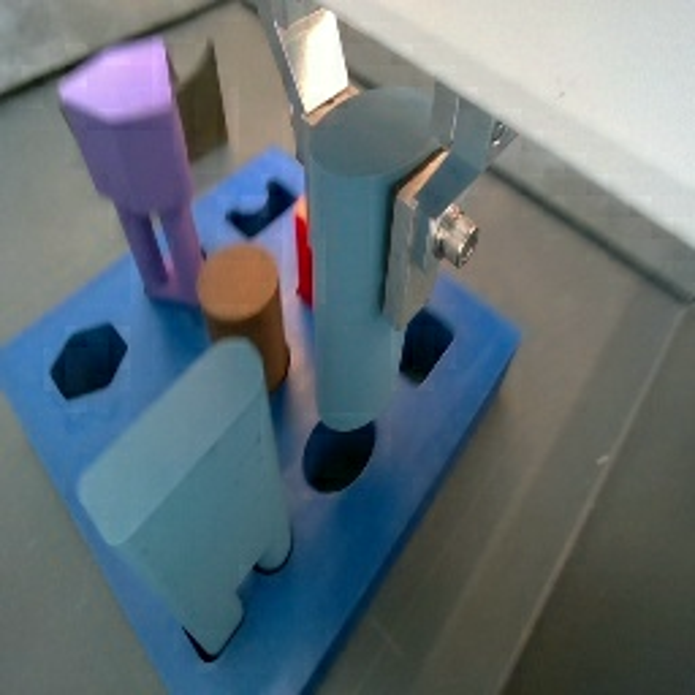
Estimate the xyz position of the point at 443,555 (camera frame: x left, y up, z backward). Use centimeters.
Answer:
(-6.1, -8.9, -24.7)

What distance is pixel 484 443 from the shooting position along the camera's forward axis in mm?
281

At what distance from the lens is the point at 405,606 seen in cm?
23.3

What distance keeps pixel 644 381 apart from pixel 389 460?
21.4 cm

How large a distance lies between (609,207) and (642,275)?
2.04 inches

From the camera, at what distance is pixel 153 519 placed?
10.6 cm

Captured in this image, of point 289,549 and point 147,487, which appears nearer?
point 147,487

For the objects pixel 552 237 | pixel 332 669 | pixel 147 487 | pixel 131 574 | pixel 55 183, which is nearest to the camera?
pixel 147 487

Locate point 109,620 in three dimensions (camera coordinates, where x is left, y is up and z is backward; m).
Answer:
(0.125, -0.110, -0.229)

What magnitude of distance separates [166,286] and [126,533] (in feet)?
0.62

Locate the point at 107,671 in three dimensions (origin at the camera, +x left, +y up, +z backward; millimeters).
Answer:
(120, -125, -218)

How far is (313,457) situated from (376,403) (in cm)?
6.7

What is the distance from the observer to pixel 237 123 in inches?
18.13

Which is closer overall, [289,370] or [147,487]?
[147,487]

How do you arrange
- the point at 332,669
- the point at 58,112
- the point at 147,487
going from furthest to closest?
the point at 58,112 > the point at 332,669 > the point at 147,487

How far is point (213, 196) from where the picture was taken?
1.057 ft

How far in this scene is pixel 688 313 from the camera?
335 mm

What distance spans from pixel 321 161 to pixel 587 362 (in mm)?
278

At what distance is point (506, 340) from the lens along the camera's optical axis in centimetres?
25.9

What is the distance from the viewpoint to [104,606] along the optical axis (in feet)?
0.76

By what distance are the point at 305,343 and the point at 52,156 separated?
1.164ft

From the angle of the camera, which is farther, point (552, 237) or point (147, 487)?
point (552, 237)

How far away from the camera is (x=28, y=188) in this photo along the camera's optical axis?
16.00 inches
